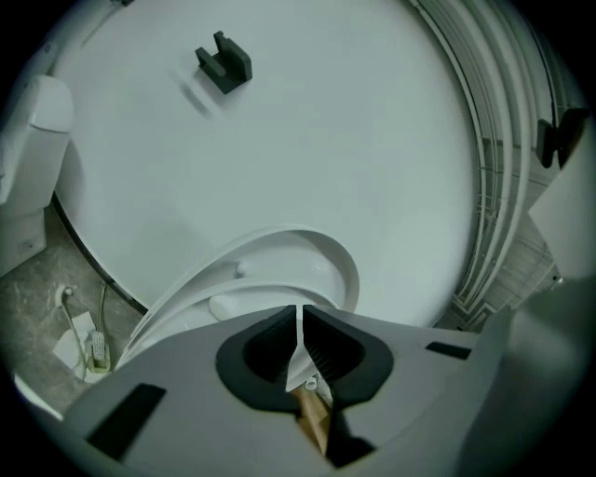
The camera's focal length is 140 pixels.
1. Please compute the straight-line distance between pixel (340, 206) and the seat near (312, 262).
268 millimetres
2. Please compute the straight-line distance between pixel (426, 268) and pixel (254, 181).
925 millimetres
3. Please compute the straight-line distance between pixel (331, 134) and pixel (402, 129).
352 millimetres
